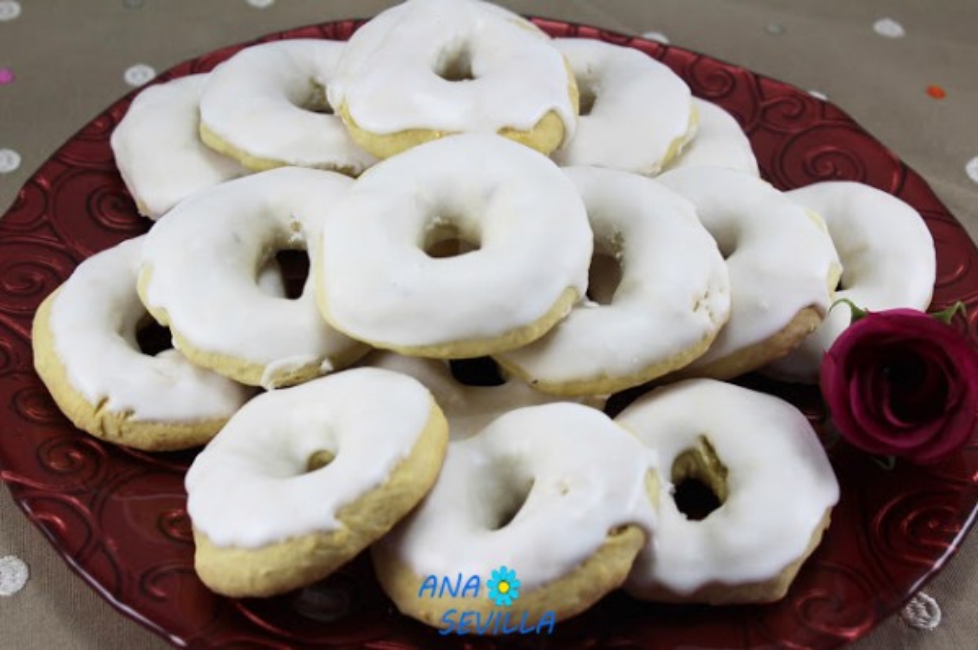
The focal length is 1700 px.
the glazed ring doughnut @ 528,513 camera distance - 0.435 m
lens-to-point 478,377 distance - 0.508 m
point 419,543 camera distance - 0.438 m
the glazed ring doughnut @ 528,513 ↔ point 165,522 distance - 0.105 m
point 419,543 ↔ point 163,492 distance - 0.083 m
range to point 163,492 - 0.476 m
